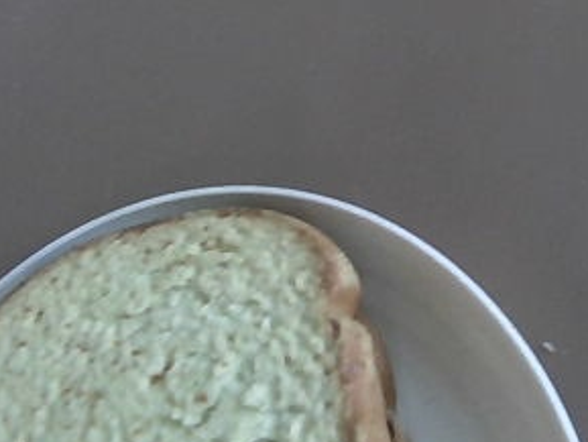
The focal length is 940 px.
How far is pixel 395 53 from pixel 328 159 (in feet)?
0.127

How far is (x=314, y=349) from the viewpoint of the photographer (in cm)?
21.4

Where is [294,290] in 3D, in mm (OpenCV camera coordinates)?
(0, 16, 223)

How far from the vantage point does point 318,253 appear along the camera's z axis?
227 mm

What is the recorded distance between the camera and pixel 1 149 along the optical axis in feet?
1.078

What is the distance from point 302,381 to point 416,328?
4.0 centimetres

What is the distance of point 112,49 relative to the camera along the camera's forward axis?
32.5 centimetres

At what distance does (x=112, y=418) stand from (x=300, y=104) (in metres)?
0.113

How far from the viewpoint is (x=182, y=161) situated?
0.982 ft

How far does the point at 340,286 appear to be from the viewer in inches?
8.83

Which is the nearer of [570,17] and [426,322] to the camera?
[426,322]

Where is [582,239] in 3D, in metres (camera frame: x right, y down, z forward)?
(0.076, 0.005, 0.244)

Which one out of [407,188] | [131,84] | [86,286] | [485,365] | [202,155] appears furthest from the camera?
[131,84]

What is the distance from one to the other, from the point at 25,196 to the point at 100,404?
114mm

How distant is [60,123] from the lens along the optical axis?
32.3 cm

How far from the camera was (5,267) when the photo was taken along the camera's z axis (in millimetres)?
311

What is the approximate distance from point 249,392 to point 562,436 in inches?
2.72

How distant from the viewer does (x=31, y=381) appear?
23.5 centimetres

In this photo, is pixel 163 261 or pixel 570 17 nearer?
pixel 163 261

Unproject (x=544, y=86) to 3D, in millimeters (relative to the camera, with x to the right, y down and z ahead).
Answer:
(71, -38, 261)

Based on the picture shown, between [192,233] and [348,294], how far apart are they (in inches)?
1.75

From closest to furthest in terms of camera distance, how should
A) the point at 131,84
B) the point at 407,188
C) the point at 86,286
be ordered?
1. the point at 86,286
2. the point at 407,188
3. the point at 131,84

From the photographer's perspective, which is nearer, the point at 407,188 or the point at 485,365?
the point at 485,365
